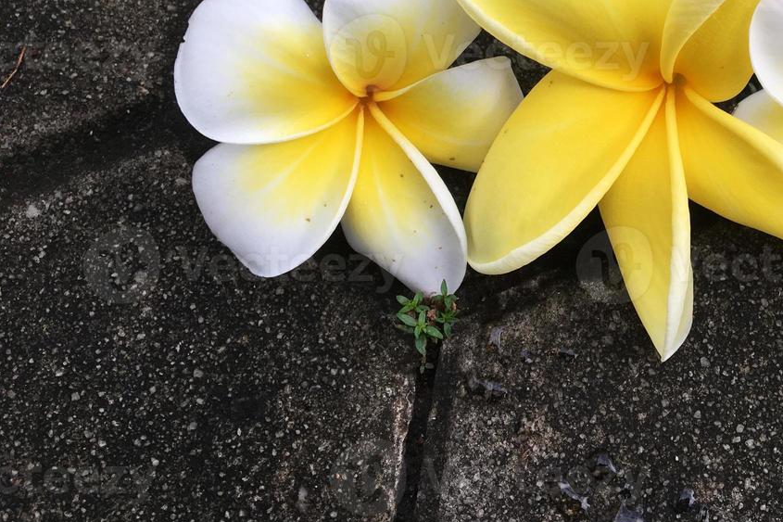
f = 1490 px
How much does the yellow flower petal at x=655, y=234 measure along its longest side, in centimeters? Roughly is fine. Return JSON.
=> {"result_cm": 6}
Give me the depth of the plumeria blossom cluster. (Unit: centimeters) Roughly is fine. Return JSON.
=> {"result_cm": 33}
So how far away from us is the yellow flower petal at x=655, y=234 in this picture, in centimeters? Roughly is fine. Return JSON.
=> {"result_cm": 33}
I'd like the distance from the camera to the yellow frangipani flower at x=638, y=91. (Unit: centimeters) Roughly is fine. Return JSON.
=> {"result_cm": 33}
